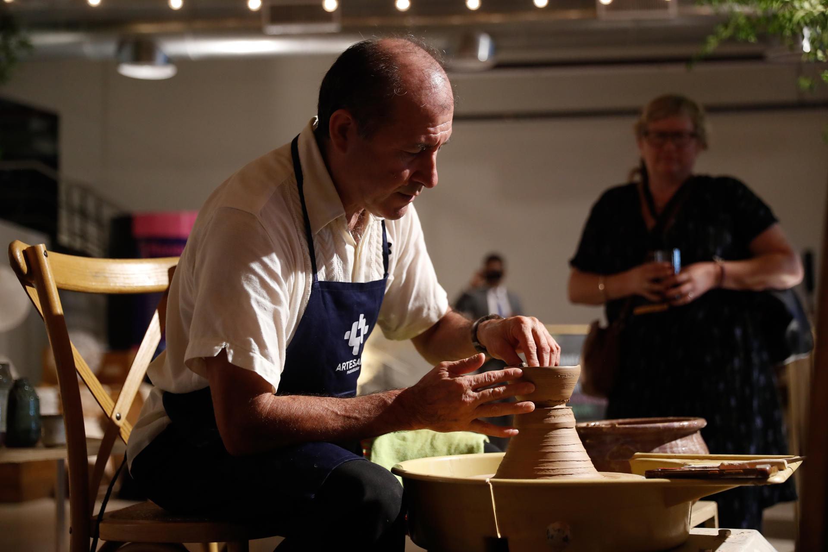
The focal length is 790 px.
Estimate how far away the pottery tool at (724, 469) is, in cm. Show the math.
Edge pixels: (645, 471), (802, 460)
Real span across the line of sight ≈ 24.1 cm
Span in pixels = √((802 − 645)² + (471 − 460)²) = 157 px
Depth = focal length × real span ÷ span in pixels = 790 × 24.1 ÷ 157 = 121.3 cm
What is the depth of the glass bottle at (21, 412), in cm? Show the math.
Edge pixels: (25, 378), (22, 447)
Real span across the line of sight ≈ 21.7 cm
Span in pixels = √((25 − 22)² + (447 − 378)²) = 69 px
Depth = focal length × real span ÷ span in pixels = 790 × 21.7 ÷ 69 = 248.4 cm
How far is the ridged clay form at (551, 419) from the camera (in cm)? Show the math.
Edge pixels: (548, 366), (547, 478)
Real span across the line of sight ≈ 20.5 cm
Span in pixels = √((548 − 547)² + (478 − 366)²) = 112 px
Depth = focal length × real span ÷ span in pixels = 790 × 20.5 ÷ 112 = 144.6 cm
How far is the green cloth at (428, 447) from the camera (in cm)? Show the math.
Edge pixels: (370, 456), (486, 435)
Real span across the line of sight ≈ 26.4 cm
Span in pixels = √((486 − 370)² + (456 − 435)²) = 118 px
Depth = focal length × real span ÷ span in pixels = 790 × 26.4 ÷ 118 = 176.7 cm
